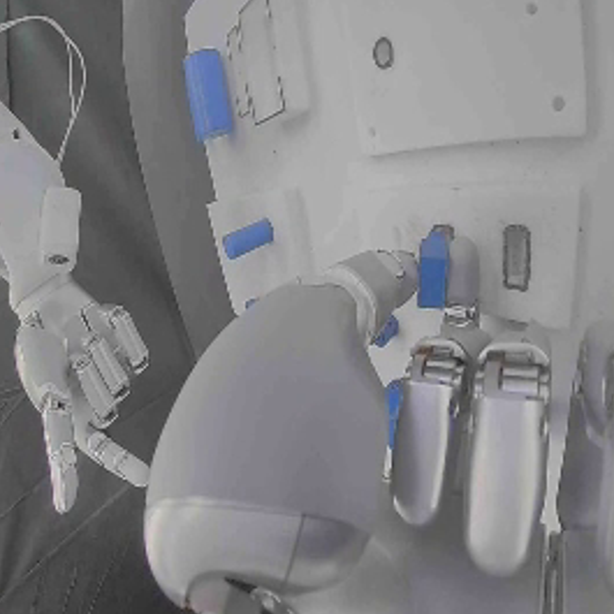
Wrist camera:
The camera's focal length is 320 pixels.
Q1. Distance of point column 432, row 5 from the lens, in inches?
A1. 4.1 in

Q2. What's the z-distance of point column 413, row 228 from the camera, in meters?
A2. 0.151 m

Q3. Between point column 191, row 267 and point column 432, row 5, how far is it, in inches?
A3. 17.9 in

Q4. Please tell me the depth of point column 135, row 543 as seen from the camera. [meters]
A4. 1.012 m

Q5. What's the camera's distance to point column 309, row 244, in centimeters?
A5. 23.0 cm

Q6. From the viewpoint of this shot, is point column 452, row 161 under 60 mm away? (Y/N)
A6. N

